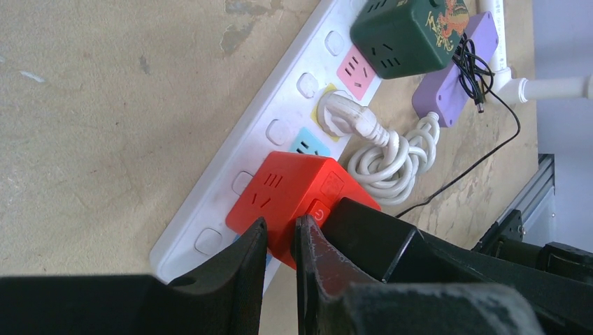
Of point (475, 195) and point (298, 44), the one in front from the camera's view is point (298, 44).
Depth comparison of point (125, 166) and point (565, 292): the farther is point (125, 166).
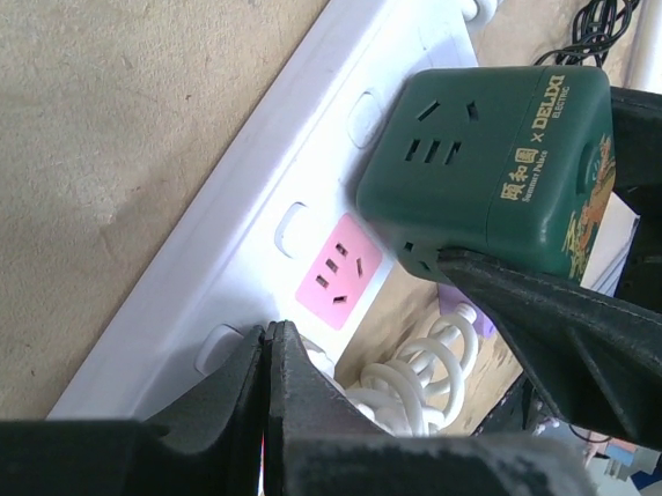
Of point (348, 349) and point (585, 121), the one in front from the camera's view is point (585, 121).
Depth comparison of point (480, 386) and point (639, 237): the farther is point (480, 386).
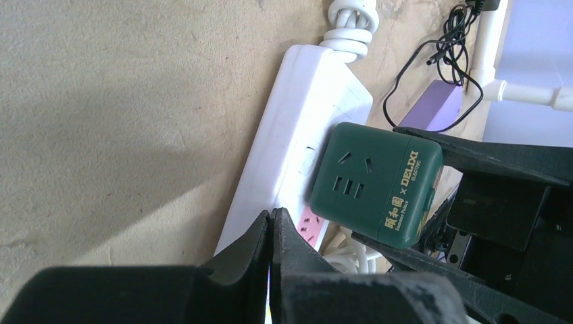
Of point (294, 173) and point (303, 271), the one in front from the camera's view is point (303, 271).
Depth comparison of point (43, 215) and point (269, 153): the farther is point (269, 153).
